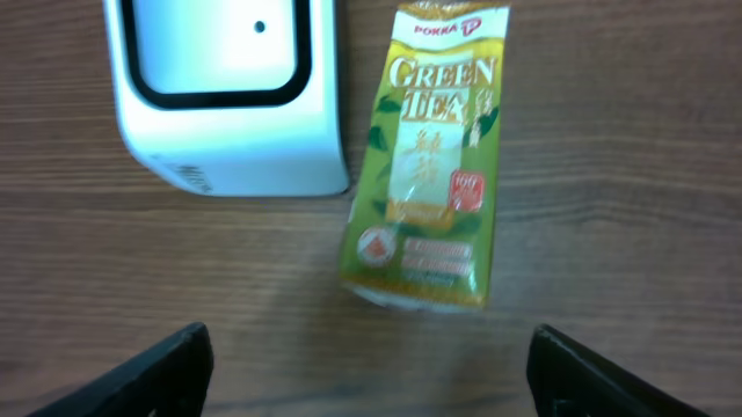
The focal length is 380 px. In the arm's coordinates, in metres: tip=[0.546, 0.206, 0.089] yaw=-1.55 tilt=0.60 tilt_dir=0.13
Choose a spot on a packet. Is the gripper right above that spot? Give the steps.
Packet: pixel (415, 253)
Spot straight below the gripper: (381, 307)
Error right in the image ≈ 0.015 m
Error up in the image ≈ 0.025 m
Image right, in the arm's axes = (cos(yaw), sin(yaw)) = (cos(-1.55), sin(-1.55)) = (0.021, -1.000)
Image up, in the arm's axes = (-sin(yaw), cos(yaw)) = (1.000, 0.021)
Move = error right · image right + error up · image up = 0.015 · (0.021, -1.000) + 0.025 · (1.000, 0.021) = (0.025, -0.014) m
Target = tip + move = (0.546, 0.206) + (0.025, -0.014) = (0.571, 0.192) m
Length of the move = √(0.025² + (-0.014)²) = 0.029 m
Lined up (within 0.02 m)? 0.029 ≥ 0.02, so no
